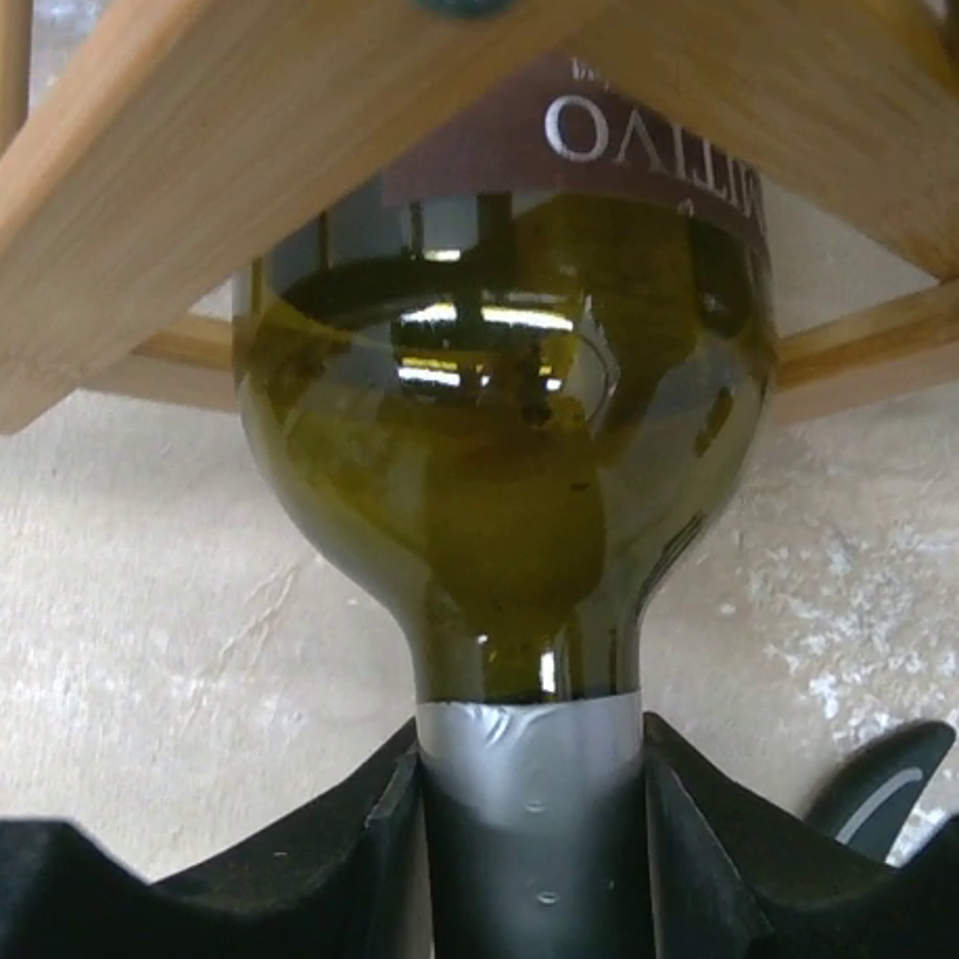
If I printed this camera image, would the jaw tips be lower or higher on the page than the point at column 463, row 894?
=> Higher
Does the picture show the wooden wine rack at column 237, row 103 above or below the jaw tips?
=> Above
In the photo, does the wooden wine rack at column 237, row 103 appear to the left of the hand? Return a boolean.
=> True
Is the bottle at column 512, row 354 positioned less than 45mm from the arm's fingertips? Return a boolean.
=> False
